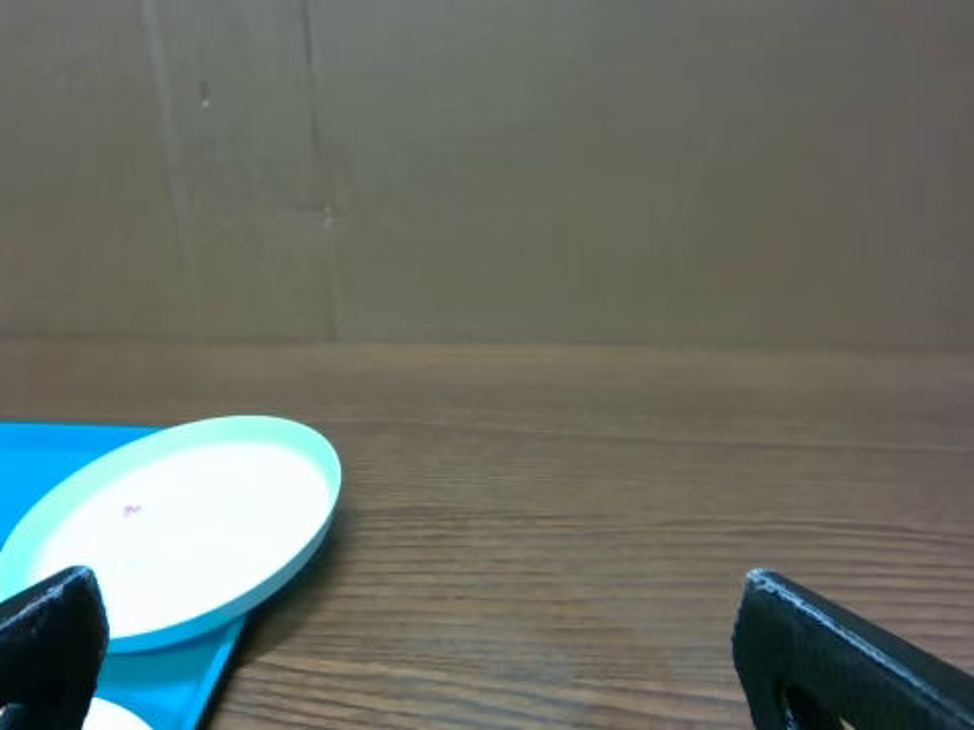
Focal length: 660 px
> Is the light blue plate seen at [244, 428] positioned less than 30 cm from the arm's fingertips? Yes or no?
No.
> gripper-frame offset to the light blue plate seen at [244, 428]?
Left: 11.7 cm, down: 15.1 cm, forward: 30.8 cm.
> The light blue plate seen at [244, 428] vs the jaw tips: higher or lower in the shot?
Higher.
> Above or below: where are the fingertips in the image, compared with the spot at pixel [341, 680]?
Above.
